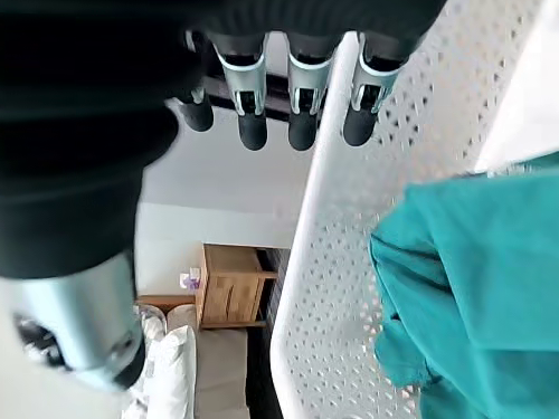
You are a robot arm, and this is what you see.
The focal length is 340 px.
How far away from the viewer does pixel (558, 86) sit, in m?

0.243

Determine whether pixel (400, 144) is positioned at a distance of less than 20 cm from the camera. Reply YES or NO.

NO

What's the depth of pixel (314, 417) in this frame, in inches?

10.3

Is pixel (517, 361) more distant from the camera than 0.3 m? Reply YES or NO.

NO

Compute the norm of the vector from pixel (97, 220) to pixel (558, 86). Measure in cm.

30.4

